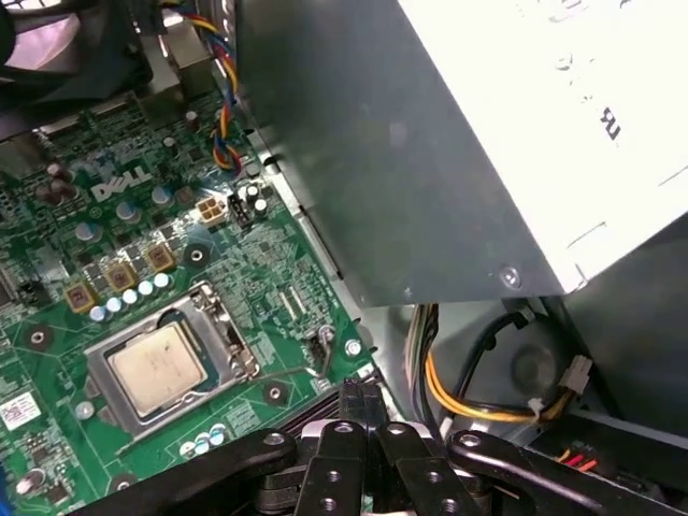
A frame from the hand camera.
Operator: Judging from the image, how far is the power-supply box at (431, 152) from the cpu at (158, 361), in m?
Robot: 0.152 m
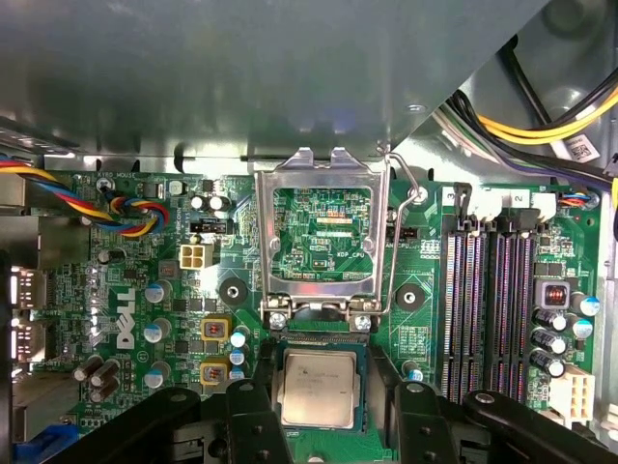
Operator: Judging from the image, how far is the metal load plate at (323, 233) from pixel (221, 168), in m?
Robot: 0.054 m
